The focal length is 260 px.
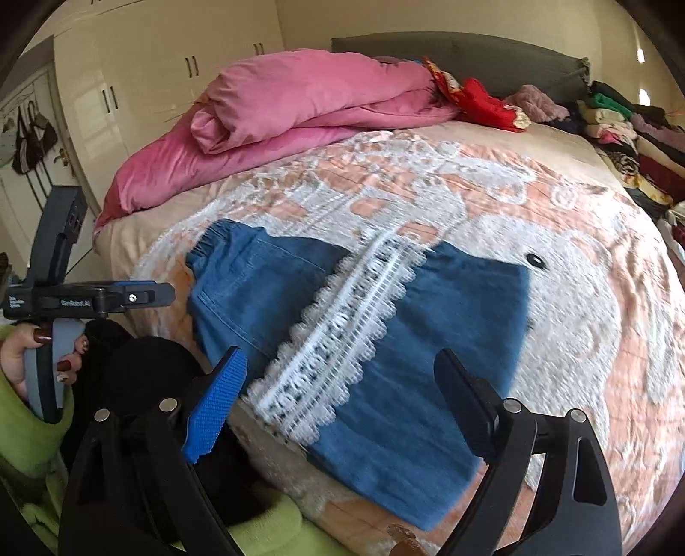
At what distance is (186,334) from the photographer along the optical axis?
281mm

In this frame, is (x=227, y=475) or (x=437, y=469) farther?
(x=227, y=475)

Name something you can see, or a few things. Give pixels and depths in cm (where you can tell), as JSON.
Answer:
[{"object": "red garment", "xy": [483, 102], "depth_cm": 72.5}, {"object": "green sleeve", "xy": [27, 442]}, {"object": "pink duvet", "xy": [299, 102], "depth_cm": 48.8}, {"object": "white lace band", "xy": [338, 342]}]

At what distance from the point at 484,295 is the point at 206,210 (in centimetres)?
49.2

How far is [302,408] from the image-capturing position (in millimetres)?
176

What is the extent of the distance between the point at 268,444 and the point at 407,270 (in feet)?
0.66

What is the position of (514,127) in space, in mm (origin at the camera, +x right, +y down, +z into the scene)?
(694, -612, 736)

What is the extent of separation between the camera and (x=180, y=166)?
1.718 ft

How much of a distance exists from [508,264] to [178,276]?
1.358 feet

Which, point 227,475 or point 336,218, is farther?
point 336,218

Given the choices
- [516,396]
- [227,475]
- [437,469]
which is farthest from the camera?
[227,475]

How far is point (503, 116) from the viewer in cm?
71.5

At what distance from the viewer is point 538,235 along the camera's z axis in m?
0.28

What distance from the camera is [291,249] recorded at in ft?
0.93

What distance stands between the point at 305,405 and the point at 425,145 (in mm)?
574

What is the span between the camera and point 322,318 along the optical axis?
0.21 meters

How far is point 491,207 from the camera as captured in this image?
33.7 centimetres

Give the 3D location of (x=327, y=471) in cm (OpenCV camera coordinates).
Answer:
(-0.8, 13.0, 14.5)
